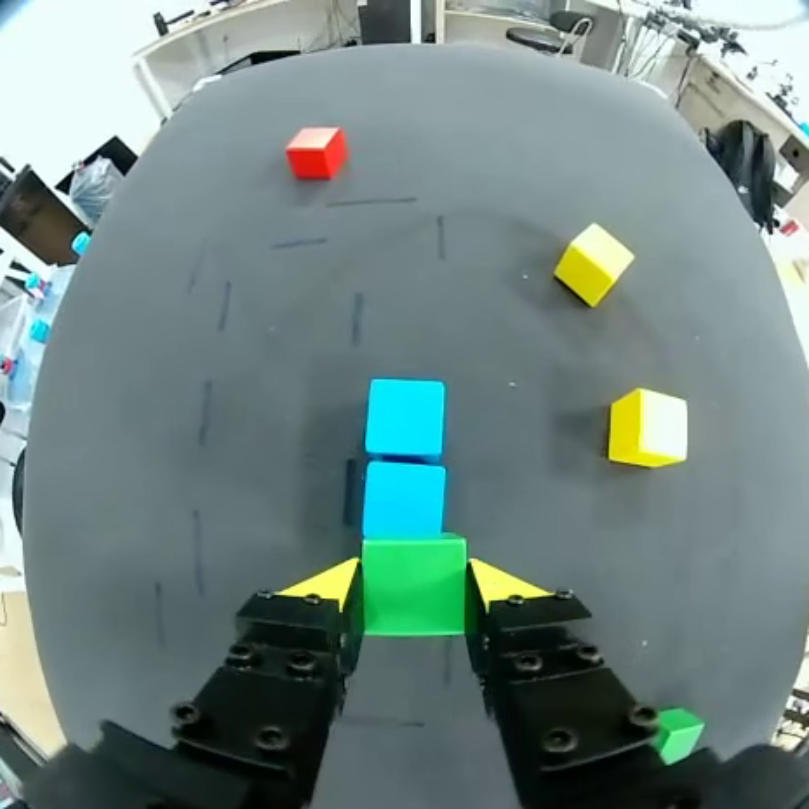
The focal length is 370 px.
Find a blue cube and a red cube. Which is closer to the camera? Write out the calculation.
Blue cube: pixel (402, 508), depth ≈ 13.7 cm
Red cube: pixel (317, 152), depth ≈ 18.8 cm
Comparison: 13.7 < 18.8
Closer: blue cube
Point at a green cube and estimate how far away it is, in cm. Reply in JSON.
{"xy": [414, 578], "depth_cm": 10.1}
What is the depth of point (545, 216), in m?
0.20
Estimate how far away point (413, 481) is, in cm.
13.9
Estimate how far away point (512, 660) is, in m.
0.06
